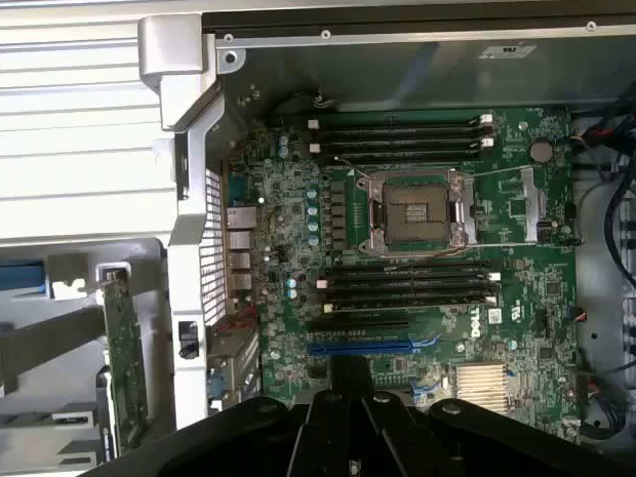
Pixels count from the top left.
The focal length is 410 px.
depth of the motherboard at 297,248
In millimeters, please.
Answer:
355 mm.
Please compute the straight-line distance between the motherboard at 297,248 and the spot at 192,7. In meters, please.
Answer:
0.244 m.
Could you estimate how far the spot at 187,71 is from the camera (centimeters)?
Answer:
20.6 cm.
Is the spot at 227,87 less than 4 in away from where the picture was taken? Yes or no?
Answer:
No.
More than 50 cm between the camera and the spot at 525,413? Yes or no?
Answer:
No.
